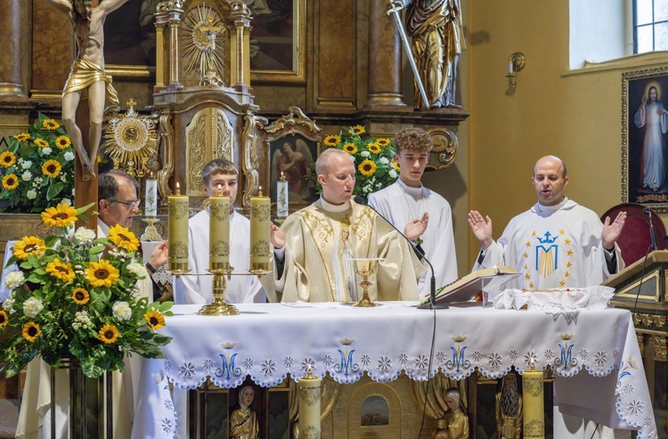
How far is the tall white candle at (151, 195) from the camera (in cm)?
764.5
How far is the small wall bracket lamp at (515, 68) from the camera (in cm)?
1044.5
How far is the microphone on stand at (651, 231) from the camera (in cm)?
536.7
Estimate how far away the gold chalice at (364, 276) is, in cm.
454.7
